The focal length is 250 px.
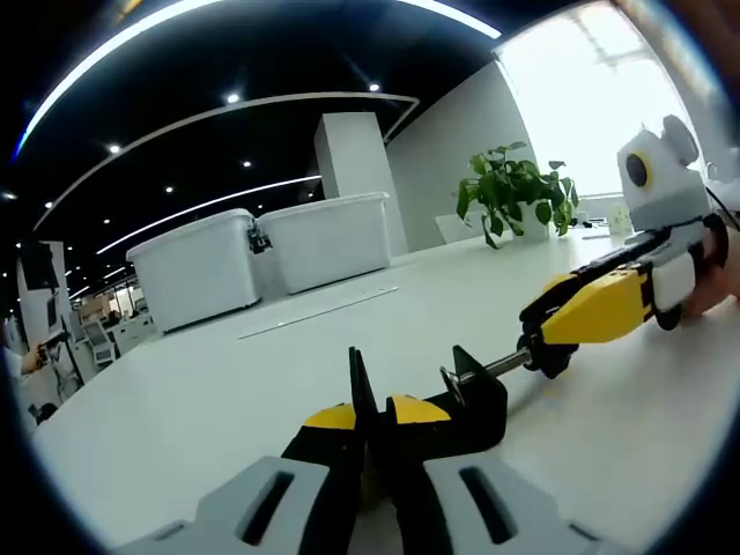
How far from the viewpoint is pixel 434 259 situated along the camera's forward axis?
30.51 inches

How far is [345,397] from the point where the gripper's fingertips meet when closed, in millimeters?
45

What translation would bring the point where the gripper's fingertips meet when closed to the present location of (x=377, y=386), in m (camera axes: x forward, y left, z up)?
(0.034, -0.003, -0.022)

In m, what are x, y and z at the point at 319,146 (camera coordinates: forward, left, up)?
(2.911, 0.793, 1.863)

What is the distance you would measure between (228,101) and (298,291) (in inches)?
103.96

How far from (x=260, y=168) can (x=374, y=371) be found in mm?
4694

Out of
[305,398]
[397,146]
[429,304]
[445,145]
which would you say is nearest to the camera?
[305,398]

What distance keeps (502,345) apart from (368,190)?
287.0 centimetres

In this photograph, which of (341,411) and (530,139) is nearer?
(341,411)

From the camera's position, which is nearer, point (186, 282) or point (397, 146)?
point (186, 282)

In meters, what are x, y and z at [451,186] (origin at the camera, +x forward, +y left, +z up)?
(2.872, -0.952, 1.227)

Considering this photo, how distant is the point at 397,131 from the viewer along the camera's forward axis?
3.441 m

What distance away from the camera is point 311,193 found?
503.5cm

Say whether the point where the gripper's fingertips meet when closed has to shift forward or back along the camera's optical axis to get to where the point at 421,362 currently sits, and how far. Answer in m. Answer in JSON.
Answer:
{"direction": "forward", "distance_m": 0.053}

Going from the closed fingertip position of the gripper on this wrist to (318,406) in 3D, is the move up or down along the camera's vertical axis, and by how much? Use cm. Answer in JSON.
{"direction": "down", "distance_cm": 3.3}

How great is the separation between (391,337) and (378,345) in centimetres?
1.9

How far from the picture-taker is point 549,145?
5.030ft

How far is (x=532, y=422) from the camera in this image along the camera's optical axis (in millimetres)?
85

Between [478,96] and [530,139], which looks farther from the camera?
[478,96]

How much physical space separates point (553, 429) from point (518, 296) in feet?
0.685

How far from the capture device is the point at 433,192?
320.2 centimetres

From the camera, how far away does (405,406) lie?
0.285 feet

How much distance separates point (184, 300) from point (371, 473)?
2.356 ft

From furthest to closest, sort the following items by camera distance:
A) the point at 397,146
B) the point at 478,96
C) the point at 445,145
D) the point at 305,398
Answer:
the point at 397,146 → the point at 445,145 → the point at 478,96 → the point at 305,398

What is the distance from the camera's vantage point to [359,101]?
266.1cm

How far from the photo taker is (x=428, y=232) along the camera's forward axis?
355.5 centimetres

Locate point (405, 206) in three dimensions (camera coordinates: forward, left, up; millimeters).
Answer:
(3901, -460, 1256)
